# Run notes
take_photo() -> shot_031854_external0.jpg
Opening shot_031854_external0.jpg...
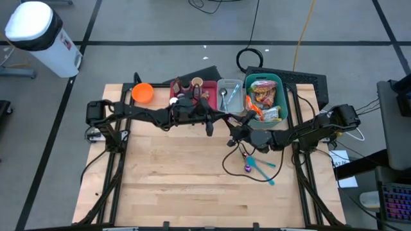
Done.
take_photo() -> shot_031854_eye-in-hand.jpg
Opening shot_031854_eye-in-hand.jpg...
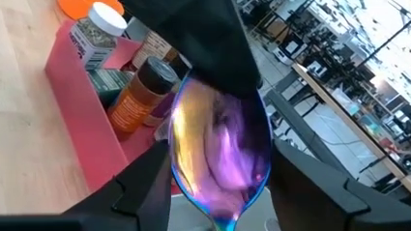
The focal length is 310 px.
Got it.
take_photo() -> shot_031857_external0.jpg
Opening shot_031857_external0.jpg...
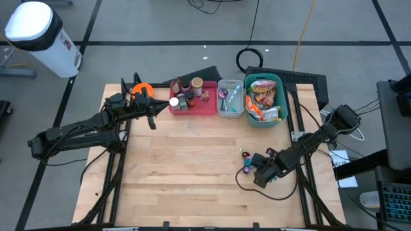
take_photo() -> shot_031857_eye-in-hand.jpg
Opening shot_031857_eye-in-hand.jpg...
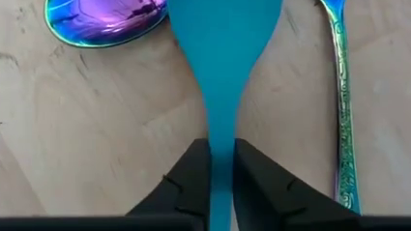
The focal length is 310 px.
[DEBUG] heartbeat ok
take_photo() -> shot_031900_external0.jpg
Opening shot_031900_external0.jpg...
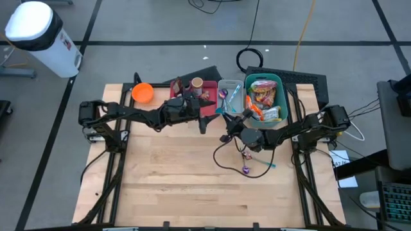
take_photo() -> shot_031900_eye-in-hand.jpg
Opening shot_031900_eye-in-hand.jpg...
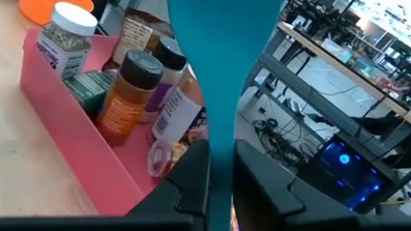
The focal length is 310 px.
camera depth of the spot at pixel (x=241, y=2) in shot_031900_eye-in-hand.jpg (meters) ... 0.08
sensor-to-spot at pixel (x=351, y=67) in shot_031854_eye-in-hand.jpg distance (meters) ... 2.78
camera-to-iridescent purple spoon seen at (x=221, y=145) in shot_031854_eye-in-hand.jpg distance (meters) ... 0.10
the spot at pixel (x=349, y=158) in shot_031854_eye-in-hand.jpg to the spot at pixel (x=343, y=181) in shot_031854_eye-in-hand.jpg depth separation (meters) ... 2.47
